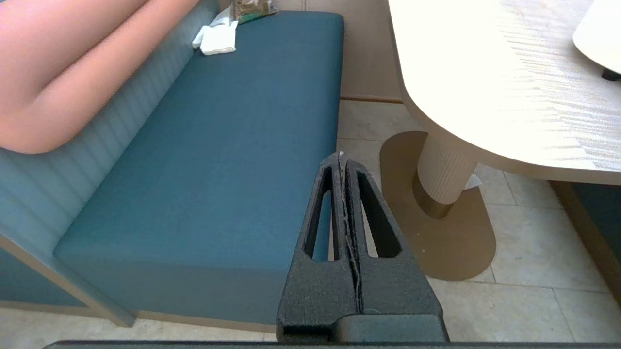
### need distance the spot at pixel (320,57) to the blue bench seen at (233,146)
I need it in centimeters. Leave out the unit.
50.1

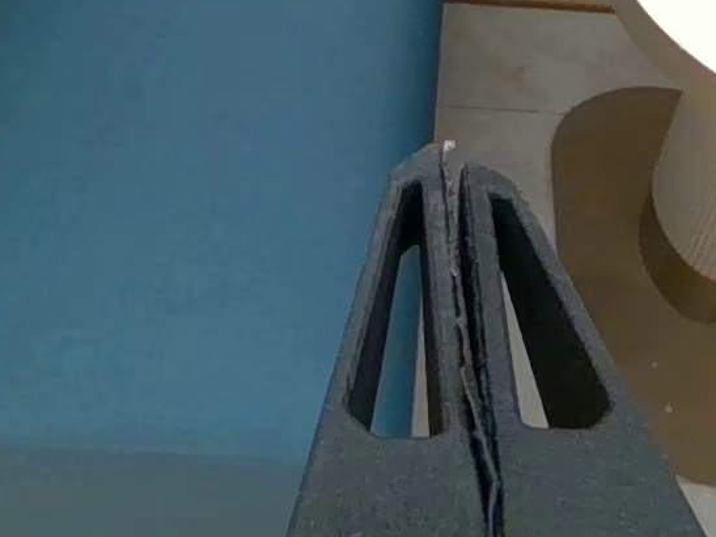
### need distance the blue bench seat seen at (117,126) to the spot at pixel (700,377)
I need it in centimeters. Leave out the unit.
87.4

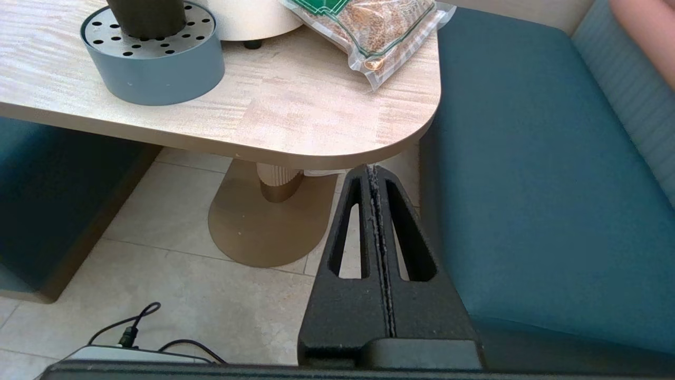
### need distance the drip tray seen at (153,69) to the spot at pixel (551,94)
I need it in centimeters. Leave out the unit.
95.2

